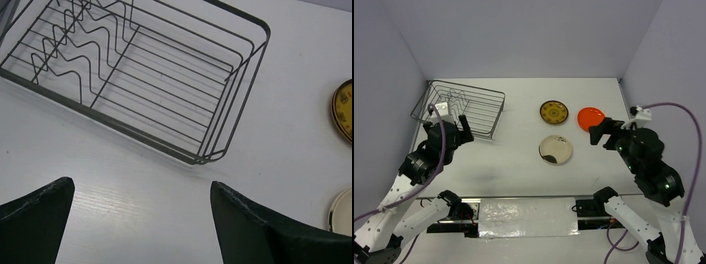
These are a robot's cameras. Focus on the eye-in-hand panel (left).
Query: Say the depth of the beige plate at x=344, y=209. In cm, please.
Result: 42.2 centimetres.
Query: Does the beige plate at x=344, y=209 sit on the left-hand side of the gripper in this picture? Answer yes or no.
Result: No.
